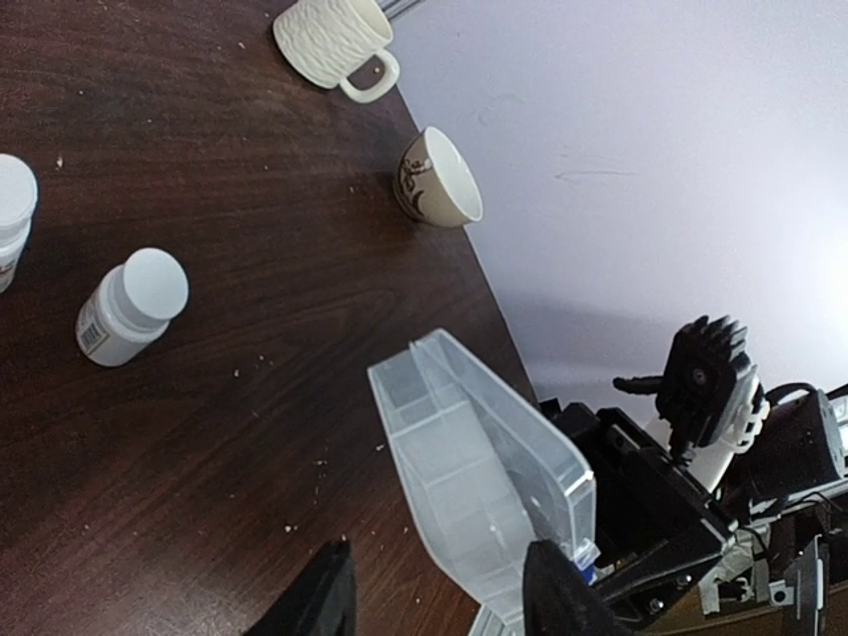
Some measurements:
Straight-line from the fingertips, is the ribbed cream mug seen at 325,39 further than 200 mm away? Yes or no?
yes

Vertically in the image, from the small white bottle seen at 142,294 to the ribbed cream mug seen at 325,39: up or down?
up

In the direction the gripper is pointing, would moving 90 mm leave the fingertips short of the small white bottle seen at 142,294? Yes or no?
no

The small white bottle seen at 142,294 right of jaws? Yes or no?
no

